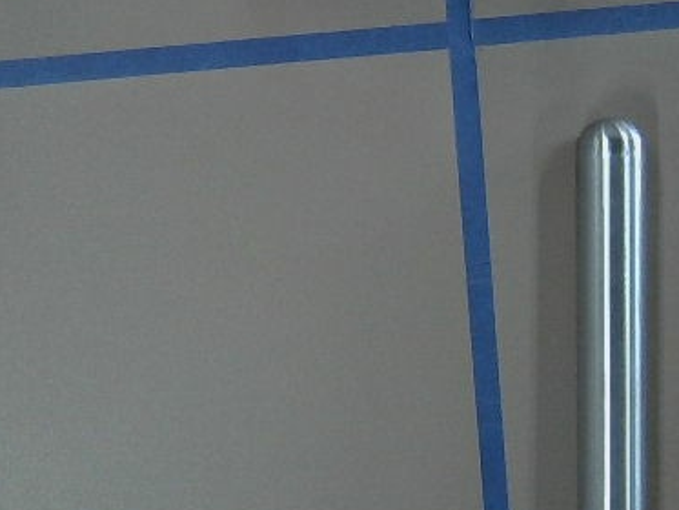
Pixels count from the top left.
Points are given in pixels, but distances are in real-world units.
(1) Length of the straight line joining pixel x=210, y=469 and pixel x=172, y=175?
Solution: ~11.4 cm
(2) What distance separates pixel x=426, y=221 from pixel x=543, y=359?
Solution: roughly 7.1 cm
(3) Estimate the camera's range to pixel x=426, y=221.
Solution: Its depth is about 31.8 cm.
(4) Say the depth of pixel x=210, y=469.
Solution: The camera is 33.0 cm from pixel x=210, y=469.
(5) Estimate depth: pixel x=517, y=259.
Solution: Somewhere near 32.2 cm.
